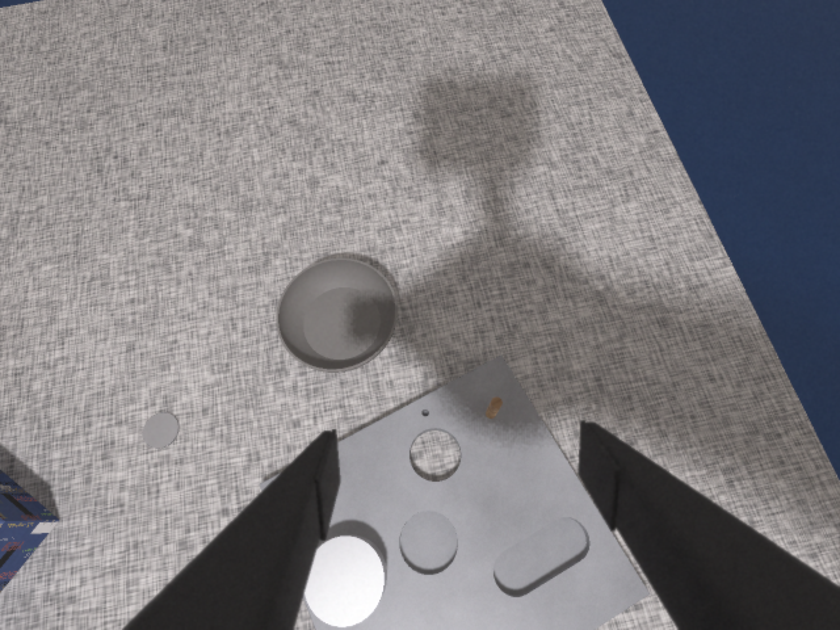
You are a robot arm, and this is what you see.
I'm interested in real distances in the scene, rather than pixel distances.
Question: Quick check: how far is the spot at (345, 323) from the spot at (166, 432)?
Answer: 14 centimetres

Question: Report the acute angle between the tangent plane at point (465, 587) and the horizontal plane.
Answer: 0°

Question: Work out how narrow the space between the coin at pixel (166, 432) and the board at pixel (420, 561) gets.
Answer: 7 centimetres

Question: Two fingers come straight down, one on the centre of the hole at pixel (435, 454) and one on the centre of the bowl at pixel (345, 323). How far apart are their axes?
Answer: 11 centimetres

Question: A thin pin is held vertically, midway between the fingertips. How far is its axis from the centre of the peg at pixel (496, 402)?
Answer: 5 centimetres

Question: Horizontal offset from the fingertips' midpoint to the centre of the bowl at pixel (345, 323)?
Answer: 13 centimetres

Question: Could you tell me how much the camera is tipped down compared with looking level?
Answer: 69°

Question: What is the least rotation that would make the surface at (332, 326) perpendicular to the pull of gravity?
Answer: 0°

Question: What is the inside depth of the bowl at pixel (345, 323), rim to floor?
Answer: 2 centimetres

